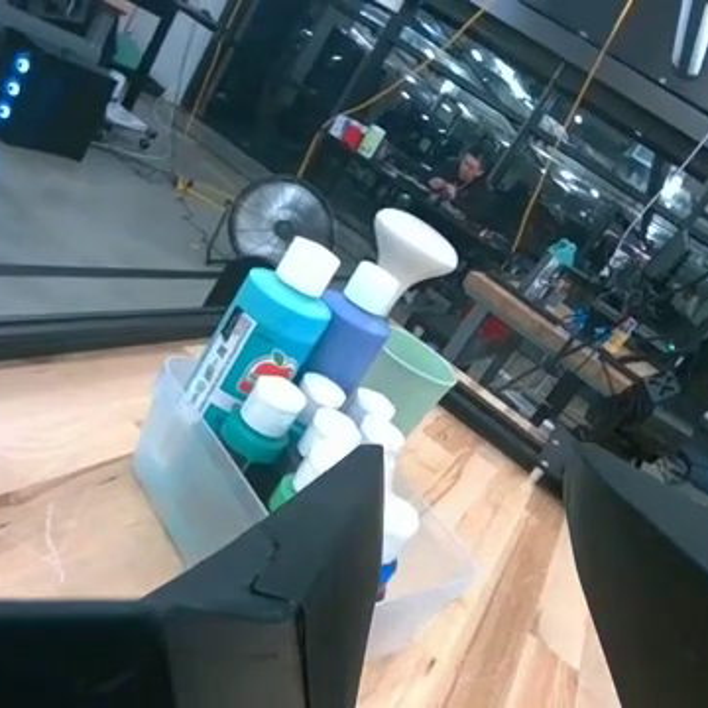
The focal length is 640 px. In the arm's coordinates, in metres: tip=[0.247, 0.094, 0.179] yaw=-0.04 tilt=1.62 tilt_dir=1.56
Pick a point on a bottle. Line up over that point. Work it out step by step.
Bottle: pixel (276, 321)
Going straight down, the gripper lands: below the image
Gap right in the image ≈ -0.061 m
Gap up in the image ≈ 0.218 m
Image right, in the arm's axes = (cos(yaw), sin(yaw)) = (cos(-0.04), sin(-0.04)) = (0.999, -0.040)
Image up, in the arm's axes = (-sin(yaw), cos(yaw)) = (0.040, 0.999)
Move = gap right × image right + gap up × image up = -0.061 × (0.999, -0.040) + 0.218 × (0.040, 0.999) = (-0.052, 0.220) m
Target = tip + move = (0.247, 0.094) + (-0.052, 0.220) = (0.195, 0.314) m
Length of the move = √((-0.052)² + 0.220²) = 0.226 m
Already lined up (within 0.02 m)? 0.226 ≥ 0.02, so no
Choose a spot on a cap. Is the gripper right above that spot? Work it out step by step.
Cap: pixel (307, 268)
Going straight down, the gripper lands: below the image
Gap right in the image ≈ -0.061 m
Gap up in the image ≈ 0.232 m
Image right, in the arm's axes = (cos(yaw), sin(yaw)) = (cos(-0.04), sin(-0.04)) = (0.999, -0.040)
Image up, in the arm's axes = (-sin(yaw), cos(yaw)) = (0.040, 0.999)
Move = gap right × image right + gap up × image up = -0.061 × (0.999, -0.040) + 0.232 × (0.040, 0.999) = (-0.052, 0.234) m
Target = tip + move = (0.247, 0.094) + (-0.052, 0.234) = (0.195, 0.328) m
Length of the move = √((-0.052)² + 0.234²) = 0.240 m
Lined up (within 0.02 m)? 0.240 ≥ 0.02, so no
